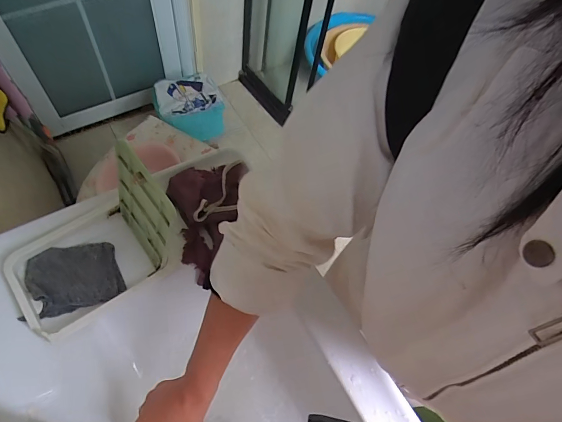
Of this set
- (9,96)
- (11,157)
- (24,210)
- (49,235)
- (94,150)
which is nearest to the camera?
(49,235)

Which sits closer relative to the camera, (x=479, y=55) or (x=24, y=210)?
(x=479, y=55)

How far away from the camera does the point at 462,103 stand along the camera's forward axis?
17.4 centimetres

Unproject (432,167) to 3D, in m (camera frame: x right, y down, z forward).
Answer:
(0.073, -0.021, 0.184)

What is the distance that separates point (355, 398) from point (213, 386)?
20.5 centimetres

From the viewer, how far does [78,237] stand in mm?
506

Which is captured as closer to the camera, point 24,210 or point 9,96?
point 9,96

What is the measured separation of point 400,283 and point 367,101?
124 mm

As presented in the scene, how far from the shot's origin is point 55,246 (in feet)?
1.61

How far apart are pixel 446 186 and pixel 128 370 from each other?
507 mm

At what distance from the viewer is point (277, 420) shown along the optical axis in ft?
1.72

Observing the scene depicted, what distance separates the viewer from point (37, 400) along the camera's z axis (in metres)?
0.39

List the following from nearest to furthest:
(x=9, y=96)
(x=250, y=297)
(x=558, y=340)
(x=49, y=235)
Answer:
(x=558, y=340)
(x=250, y=297)
(x=49, y=235)
(x=9, y=96)

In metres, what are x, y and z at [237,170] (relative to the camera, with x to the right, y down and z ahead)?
(-0.075, -0.065, 0.569)

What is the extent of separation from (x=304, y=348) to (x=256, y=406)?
11.9 centimetres

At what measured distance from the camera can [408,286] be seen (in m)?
0.24

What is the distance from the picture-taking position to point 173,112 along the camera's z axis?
1.28 metres

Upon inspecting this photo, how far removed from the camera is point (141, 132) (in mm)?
989

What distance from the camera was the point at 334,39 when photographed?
1.55m

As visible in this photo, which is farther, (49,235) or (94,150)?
(94,150)

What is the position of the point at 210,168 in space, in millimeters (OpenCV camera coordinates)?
(-127, -73, 595)

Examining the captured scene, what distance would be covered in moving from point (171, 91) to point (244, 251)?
1.20m
